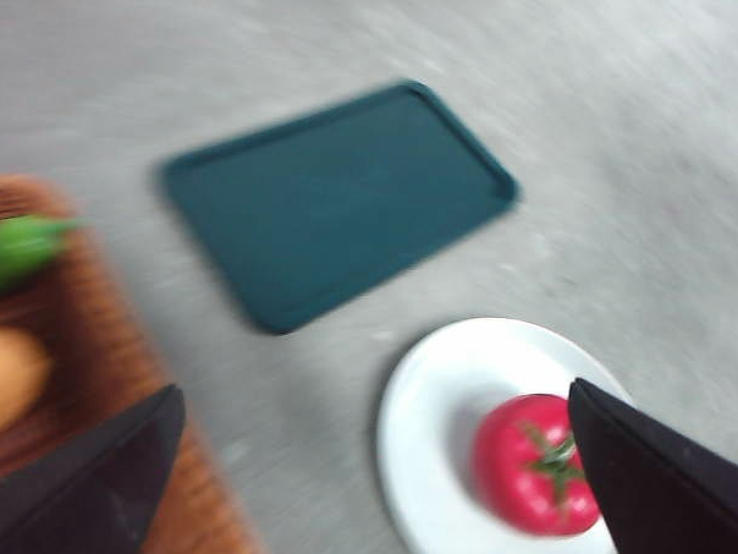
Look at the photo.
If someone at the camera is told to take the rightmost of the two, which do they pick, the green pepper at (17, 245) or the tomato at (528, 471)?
the tomato
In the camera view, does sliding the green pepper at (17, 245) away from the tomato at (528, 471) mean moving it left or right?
left
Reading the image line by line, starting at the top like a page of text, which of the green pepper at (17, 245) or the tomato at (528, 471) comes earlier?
the green pepper
